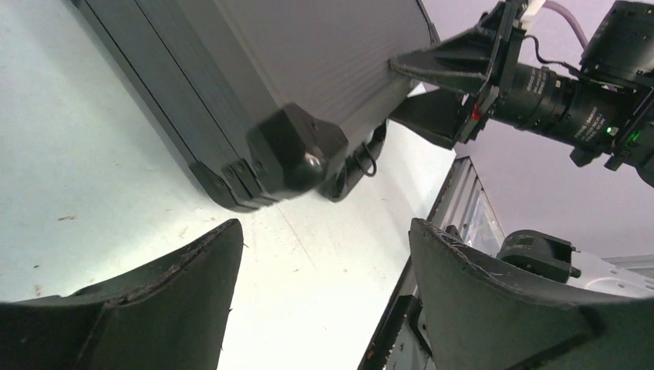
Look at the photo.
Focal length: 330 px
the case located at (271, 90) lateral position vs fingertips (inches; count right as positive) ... -1.2
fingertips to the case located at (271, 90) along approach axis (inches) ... 2.9
